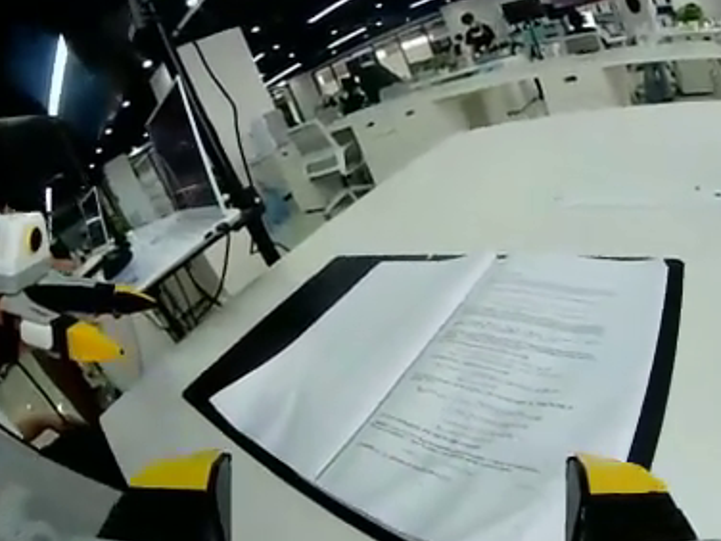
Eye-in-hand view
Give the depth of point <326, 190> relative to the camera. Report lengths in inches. ~142.8 inches
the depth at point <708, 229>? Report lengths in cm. ~30.5 centimetres
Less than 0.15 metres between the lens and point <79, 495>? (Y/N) N
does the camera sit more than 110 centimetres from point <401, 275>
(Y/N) N
